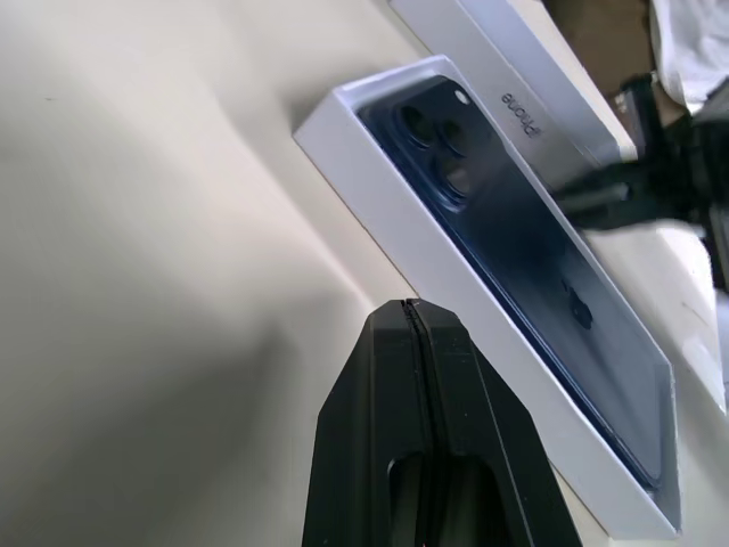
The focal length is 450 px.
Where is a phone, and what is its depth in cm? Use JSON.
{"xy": [447, 148], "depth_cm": 14.8}
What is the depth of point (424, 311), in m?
0.088
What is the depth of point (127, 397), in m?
0.078
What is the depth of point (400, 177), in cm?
12.5
